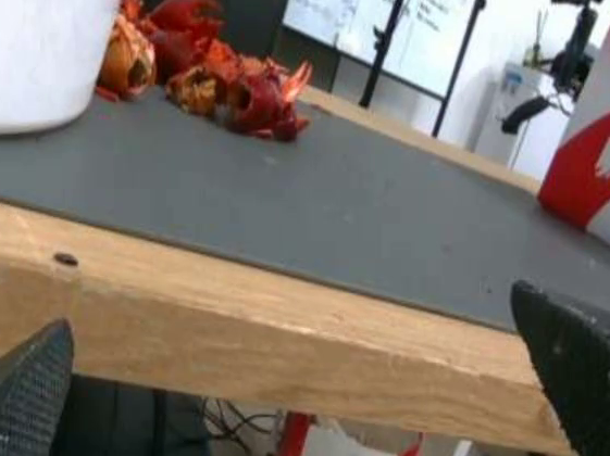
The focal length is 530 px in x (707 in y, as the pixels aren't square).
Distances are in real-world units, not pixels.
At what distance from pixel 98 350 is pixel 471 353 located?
123 millimetres

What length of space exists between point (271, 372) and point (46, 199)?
7.2cm

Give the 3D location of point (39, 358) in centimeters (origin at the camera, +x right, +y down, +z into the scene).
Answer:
(-5.0, 1.9, 9.4)

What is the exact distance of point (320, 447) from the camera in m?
1.089

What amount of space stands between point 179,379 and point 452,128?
326.7 centimetres

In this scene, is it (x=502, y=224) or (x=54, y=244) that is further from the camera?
(x=502, y=224)

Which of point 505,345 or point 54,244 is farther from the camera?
point 505,345

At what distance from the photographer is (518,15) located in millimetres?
3145

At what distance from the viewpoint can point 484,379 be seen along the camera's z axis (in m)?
0.178

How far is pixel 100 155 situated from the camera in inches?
7.32

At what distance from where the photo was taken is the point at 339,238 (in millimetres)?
225

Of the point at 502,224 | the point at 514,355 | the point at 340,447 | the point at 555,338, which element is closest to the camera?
the point at 555,338

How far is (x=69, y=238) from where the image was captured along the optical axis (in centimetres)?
13.1

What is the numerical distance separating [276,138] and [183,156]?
4.83 inches

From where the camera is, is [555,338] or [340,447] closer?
[555,338]

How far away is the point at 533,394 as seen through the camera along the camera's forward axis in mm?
187

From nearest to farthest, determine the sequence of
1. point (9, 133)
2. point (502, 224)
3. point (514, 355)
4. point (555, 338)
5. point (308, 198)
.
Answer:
1. point (555, 338)
2. point (9, 133)
3. point (514, 355)
4. point (308, 198)
5. point (502, 224)

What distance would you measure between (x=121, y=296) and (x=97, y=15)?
87 mm

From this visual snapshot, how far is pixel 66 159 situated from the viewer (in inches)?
6.61

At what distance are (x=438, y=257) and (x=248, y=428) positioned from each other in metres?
1.343

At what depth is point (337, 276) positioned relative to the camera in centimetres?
18.5

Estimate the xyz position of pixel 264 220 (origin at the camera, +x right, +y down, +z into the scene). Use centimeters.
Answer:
(-1.6, -0.2, 20.2)

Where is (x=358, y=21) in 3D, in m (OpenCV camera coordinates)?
(0.261, -0.780, 2.749)
